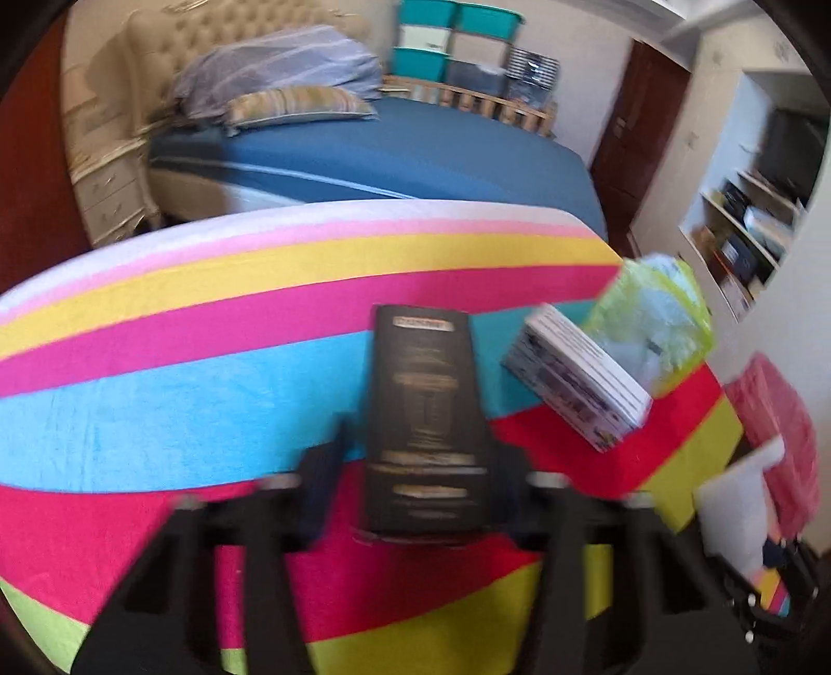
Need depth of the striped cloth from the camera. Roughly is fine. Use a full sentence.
From where the picture was taken, the striped cloth is about 5 inches away.
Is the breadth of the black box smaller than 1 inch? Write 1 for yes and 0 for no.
0
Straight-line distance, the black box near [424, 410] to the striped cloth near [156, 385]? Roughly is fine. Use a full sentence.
The distance from the black box to the striped cloth is 5 inches.
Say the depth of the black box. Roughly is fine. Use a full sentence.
The camera's distance to the black box comes out to 4 inches.
